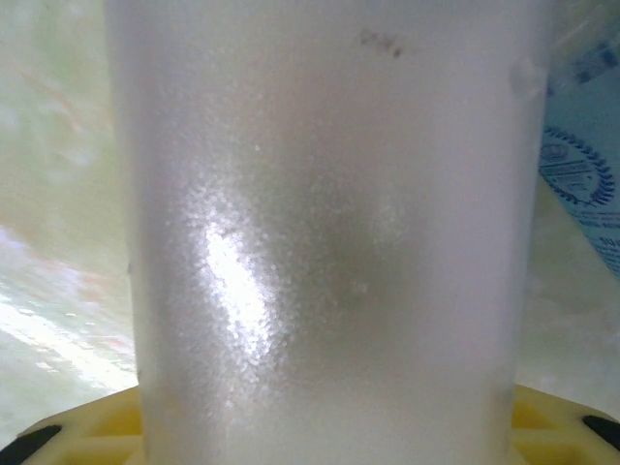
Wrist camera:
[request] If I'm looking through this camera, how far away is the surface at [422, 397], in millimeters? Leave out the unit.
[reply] 53
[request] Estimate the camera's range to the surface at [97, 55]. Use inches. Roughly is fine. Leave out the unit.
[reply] 5
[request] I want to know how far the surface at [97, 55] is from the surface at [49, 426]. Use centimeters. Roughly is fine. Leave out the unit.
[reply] 10
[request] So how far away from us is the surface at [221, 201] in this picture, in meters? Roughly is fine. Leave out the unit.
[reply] 0.05
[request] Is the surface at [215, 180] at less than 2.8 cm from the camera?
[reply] no
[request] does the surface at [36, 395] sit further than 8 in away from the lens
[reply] no
